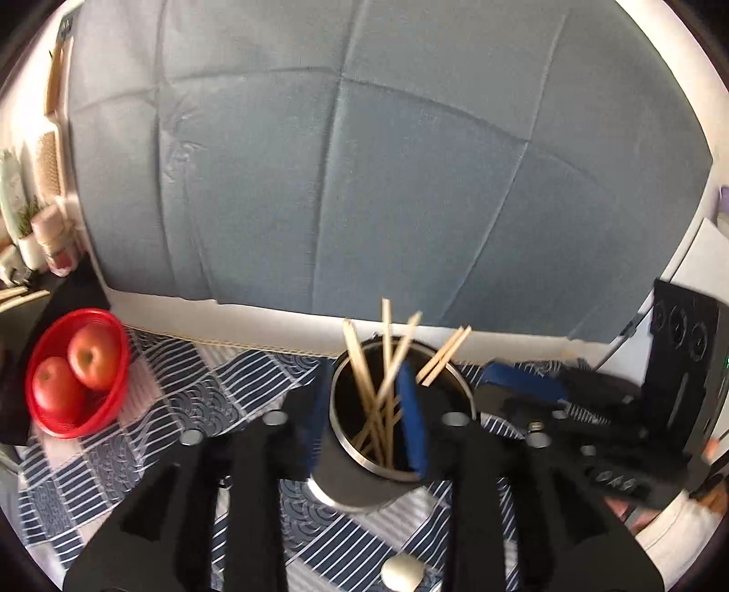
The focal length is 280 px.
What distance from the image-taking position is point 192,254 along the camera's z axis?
1.034 feet

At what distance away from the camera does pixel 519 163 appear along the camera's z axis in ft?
0.832

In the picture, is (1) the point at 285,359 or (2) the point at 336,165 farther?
(1) the point at 285,359

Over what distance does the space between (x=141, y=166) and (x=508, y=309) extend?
56.1 centimetres

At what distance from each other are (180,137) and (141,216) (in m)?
0.127

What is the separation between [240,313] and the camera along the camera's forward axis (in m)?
0.378

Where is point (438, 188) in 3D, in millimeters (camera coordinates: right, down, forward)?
(79, -114, 276)

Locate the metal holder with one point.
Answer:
(359, 482)

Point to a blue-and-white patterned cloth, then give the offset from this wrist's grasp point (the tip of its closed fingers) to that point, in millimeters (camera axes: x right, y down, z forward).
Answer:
(182, 410), offset (-208, 95, 120)

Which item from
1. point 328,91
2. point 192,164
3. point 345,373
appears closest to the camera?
point 345,373

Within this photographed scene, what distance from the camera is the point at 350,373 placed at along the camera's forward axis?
0.602ft

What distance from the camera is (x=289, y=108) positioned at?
0.212 m

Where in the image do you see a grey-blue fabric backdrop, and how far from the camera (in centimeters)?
(364, 181), 26.9 centimeters

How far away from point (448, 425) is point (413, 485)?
0.084 m

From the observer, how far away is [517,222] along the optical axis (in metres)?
0.306

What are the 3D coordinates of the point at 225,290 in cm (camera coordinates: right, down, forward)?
(-19.6, -0.7, 36.1)

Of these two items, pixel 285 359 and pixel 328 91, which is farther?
pixel 285 359

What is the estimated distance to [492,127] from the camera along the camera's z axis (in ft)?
0.750

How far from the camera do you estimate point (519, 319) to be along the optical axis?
1.439 feet

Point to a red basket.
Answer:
[105,417]

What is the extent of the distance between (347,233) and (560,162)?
0.912 feet
